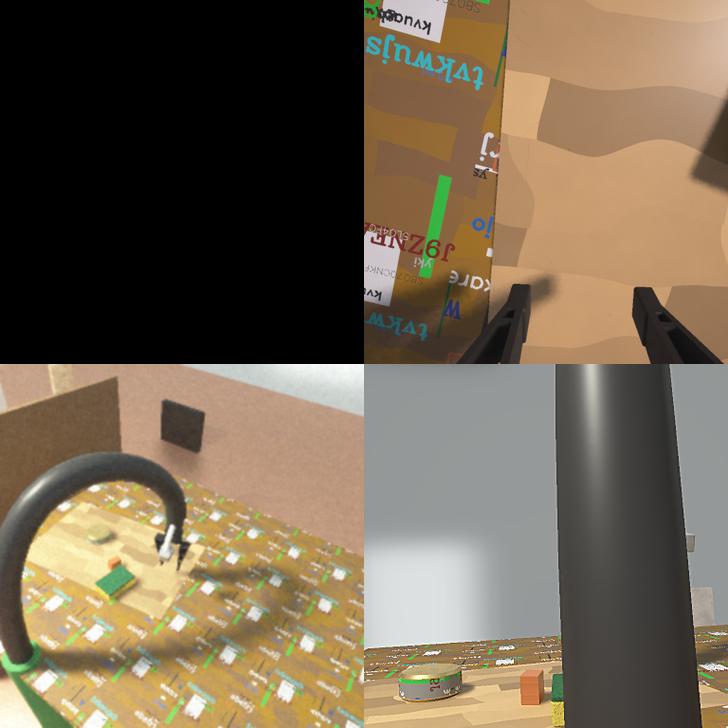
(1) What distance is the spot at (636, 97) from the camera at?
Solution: About 16.9 centimeters
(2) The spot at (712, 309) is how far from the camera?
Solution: About 19.1 centimeters
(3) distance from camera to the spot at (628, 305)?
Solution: About 19.2 centimeters
